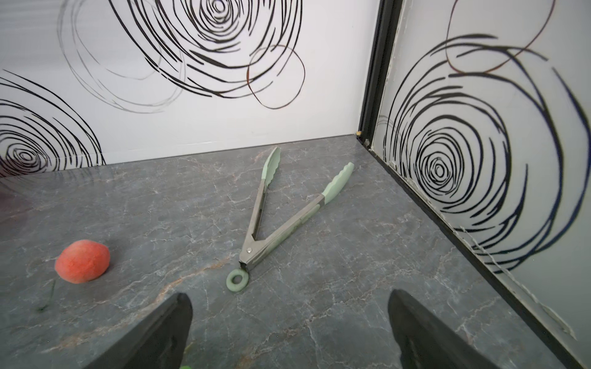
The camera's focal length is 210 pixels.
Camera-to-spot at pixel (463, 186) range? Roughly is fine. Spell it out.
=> thirty centimetres
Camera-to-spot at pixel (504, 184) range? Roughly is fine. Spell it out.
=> twenty-five centimetres
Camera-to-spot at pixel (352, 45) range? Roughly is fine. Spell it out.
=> forty-two centimetres
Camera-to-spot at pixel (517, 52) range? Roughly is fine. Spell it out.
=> twenty-two centimetres
